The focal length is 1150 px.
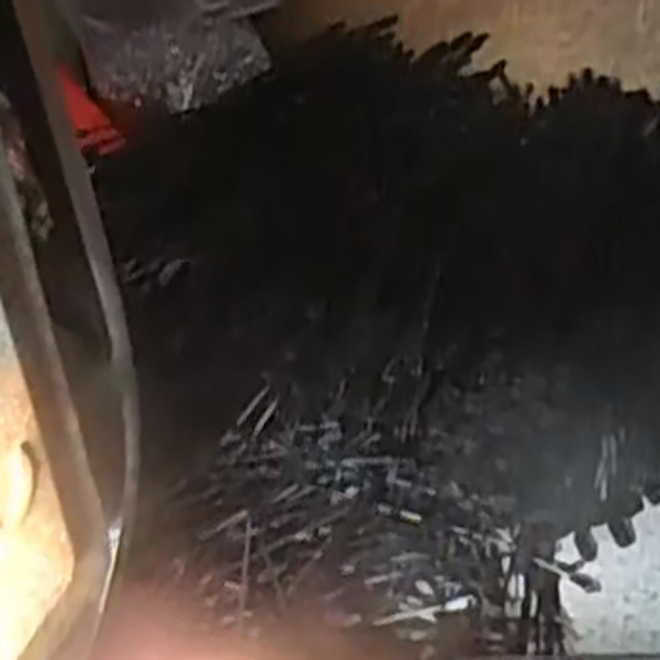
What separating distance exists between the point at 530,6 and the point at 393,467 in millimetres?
306

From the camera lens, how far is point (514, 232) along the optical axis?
555 mm

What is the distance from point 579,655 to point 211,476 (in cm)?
13.5

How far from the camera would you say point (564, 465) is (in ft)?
1.402

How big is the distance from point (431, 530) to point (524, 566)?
0.033 metres

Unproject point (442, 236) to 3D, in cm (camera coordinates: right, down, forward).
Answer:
(5.4, -4.5, 56.3)

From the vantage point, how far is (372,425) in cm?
42.4

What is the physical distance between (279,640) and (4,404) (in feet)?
0.714

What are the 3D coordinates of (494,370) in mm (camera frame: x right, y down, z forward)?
(62, 16, 443)

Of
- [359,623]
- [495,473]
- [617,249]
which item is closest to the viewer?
[359,623]

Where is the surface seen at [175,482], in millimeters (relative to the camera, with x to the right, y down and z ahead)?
(-54, 54, 400)

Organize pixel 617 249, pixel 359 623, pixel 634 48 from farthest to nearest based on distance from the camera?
1. pixel 634 48
2. pixel 617 249
3. pixel 359 623

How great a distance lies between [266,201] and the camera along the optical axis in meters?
0.580

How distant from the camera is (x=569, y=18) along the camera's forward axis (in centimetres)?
60.3

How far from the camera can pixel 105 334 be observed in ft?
0.803

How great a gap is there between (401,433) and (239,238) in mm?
198

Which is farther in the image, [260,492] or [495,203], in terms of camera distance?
[495,203]

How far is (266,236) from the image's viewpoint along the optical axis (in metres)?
0.585

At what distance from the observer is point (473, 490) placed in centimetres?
41.3

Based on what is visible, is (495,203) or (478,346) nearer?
(478,346)

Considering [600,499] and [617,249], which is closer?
[600,499]

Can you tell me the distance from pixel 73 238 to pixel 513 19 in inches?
17.32

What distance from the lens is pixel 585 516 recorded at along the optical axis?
0.417 m
